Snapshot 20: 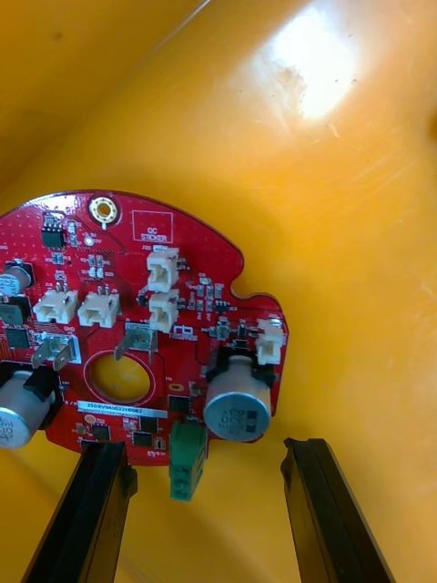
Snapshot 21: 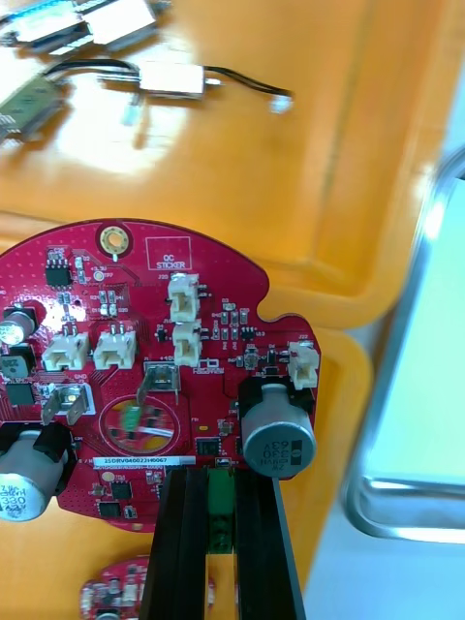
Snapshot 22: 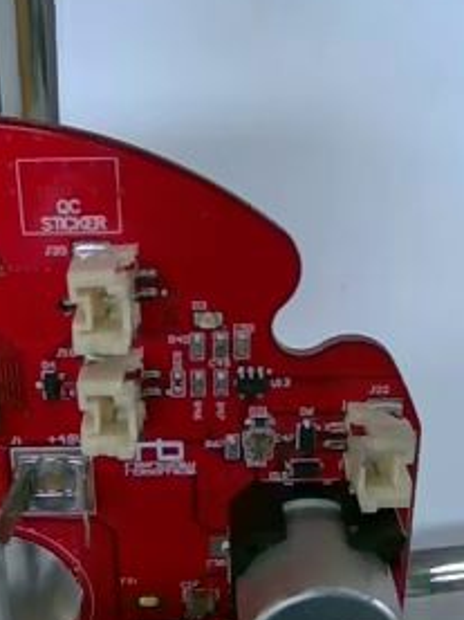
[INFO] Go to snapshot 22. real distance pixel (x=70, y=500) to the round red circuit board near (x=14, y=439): 1.0 cm
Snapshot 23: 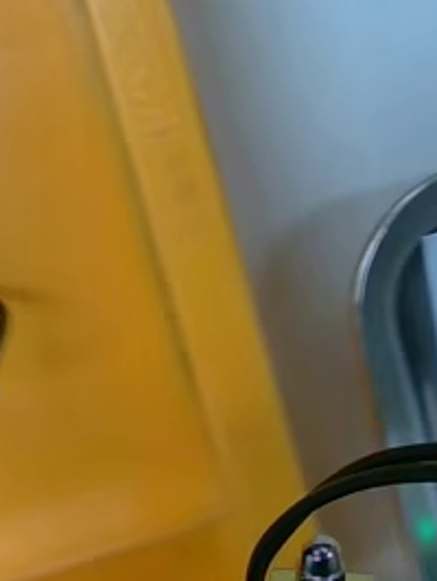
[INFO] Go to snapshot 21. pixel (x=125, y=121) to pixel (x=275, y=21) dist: 9.6 cm
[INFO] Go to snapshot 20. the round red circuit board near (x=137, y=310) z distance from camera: 9.3 cm
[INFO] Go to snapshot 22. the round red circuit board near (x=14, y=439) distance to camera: 9.6 cm
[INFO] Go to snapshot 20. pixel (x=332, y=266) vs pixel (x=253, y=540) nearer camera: pixel (x=332, y=266)
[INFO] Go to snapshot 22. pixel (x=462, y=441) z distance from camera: 22.7 cm
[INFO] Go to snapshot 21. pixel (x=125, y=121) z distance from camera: 20.0 cm
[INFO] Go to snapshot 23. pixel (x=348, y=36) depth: 24.0 cm
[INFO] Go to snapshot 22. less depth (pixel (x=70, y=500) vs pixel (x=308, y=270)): pixel (x=70, y=500)
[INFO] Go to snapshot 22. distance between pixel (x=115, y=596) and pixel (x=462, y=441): 14.2 cm
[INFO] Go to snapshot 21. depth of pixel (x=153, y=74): 18.6 cm
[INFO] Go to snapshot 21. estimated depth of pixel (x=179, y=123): 20.4 cm
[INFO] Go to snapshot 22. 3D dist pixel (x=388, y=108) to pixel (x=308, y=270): 3.8 cm
